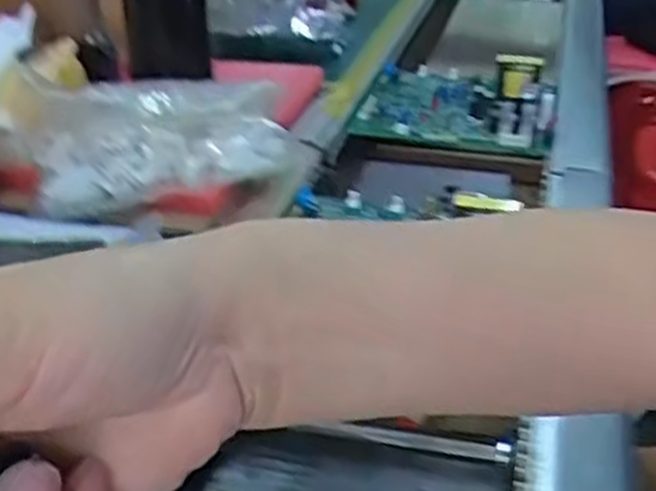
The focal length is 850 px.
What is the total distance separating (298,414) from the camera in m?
0.22

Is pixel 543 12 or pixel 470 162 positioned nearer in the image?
pixel 470 162

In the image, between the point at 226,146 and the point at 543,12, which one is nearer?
the point at 226,146

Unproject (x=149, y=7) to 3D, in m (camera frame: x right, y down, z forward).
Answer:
(-0.139, -0.185, 0.671)

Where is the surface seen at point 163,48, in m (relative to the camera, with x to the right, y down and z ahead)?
(-0.131, -0.158, 0.688)

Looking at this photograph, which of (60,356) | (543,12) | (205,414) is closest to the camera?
(60,356)

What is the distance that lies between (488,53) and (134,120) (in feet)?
4.08

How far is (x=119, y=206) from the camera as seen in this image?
594mm

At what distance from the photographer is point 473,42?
1698 mm

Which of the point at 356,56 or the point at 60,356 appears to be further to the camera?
the point at 356,56

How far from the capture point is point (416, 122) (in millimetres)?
832

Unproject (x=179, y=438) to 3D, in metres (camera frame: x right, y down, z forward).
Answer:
(-0.034, 0.045, 0.200)

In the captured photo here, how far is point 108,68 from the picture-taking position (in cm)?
75.7

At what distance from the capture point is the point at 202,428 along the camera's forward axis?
200 mm

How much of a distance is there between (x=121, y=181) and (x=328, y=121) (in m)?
0.24

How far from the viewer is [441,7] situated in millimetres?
1588

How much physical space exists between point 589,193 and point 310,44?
16.16 inches

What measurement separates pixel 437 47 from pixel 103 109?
4.174ft

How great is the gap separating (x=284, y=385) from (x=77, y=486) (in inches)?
2.11

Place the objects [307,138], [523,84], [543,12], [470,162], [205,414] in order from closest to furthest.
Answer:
[205,414], [307,138], [523,84], [470,162], [543,12]

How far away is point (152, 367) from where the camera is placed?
0.18m

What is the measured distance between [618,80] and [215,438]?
2.11 meters

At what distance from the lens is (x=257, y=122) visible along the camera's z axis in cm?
63.5
